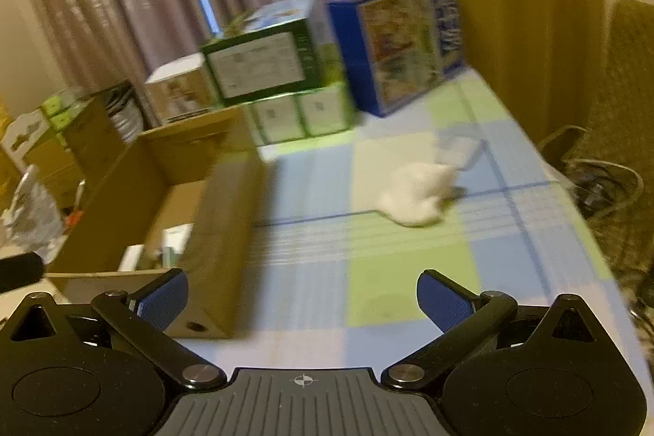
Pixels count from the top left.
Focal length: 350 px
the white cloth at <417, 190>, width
7.4 cm

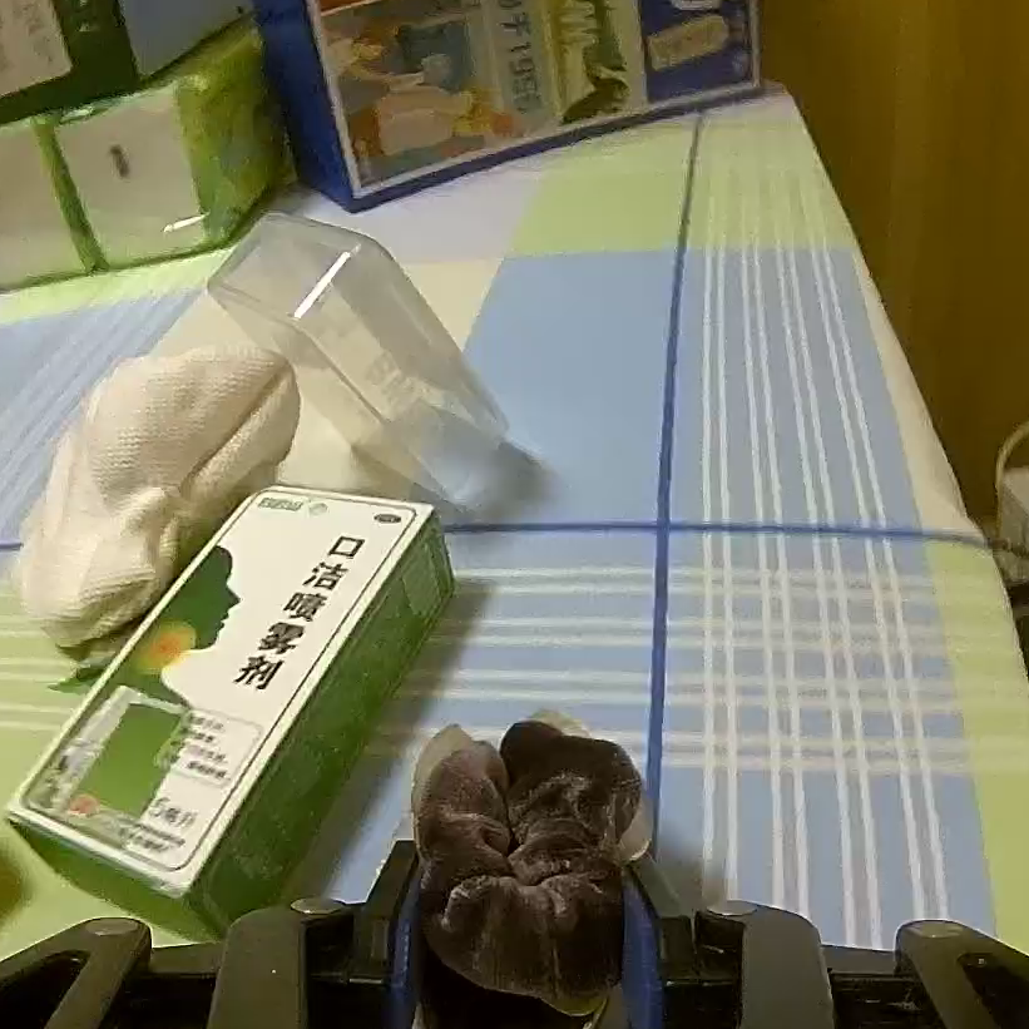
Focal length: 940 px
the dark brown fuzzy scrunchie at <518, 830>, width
2.8 cm

